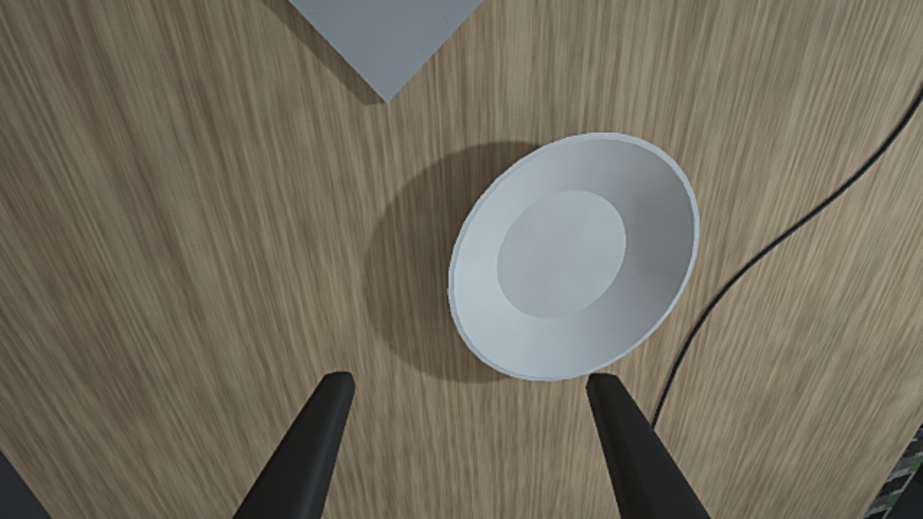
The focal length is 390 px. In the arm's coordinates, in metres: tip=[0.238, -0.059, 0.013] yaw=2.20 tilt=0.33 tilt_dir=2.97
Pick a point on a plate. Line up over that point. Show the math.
Plate: at (573, 257)
Spot straight below the gripper: (420, 244)
Error right in the image ~ 0.088 m
Error up in the image ~ -0.016 m
Image right, in the arm's axes = (cos(yaw), sin(yaw)) = (cos(2.20), sin(2.20)) = (-0.589, 0.808)
Image up, in the arm's axes = (-sin(yaw), cos(yaw)) = (-0.808, -0.589)
Move = error right * image right + error up * image up = 0.088 * (-0.589, 0.808) + (-0.016) * (-0.808, -0.589) = (-0.039, 0.081) m
Goal = tip + move = (0.238, -0.059) + (-0.039, 0.081) = (0.199, 0.022) m
Distance to move = sqrt((-0.039)**2 + 0.081**2) = 0.090 m
Lined up before moving (within 0.02 m)? 0.090 >= 0.02, so no
